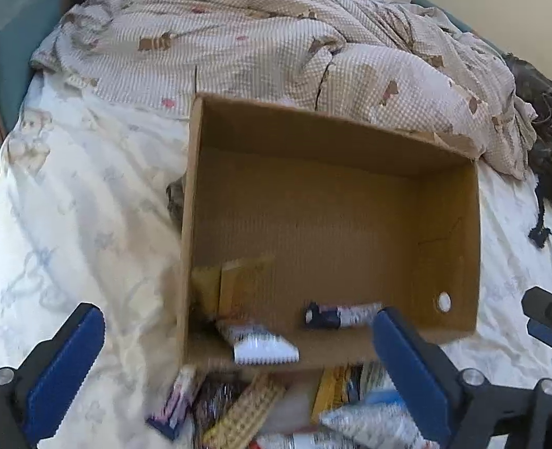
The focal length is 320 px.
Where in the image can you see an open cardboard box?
(334,153)

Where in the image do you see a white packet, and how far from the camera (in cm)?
(262,343), 20.3 cm

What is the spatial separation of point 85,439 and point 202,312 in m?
0.151

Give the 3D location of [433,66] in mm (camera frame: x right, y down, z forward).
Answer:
(344, -328, 565)

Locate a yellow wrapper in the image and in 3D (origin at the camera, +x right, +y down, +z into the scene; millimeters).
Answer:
(229, 281), at (-31, 39, 217)

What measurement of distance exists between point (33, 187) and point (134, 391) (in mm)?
263

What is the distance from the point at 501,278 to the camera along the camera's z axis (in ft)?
1.335

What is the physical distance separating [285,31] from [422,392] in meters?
0.547

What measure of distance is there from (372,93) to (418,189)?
0.187m

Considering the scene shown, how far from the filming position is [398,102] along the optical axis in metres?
0.454

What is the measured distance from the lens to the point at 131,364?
0.763 ft

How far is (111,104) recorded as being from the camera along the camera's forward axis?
414mm

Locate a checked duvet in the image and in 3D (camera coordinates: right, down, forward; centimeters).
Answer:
(262, 43), at (-1.6, -29.4, 46.6)

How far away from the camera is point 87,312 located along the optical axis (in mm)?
89

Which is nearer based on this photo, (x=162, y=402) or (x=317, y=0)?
(x=162, y=402)

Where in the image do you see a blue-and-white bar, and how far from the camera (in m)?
(342,315), 0.312 m

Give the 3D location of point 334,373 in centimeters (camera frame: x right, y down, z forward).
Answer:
(5.4, 13.1, 26.2)

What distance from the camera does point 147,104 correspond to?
0.436 metres

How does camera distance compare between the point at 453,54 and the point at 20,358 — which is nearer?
the point at 20,358

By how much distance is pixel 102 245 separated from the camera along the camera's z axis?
0.291 m

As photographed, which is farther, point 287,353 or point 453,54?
point 453,54

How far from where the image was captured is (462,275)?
0.961 ft
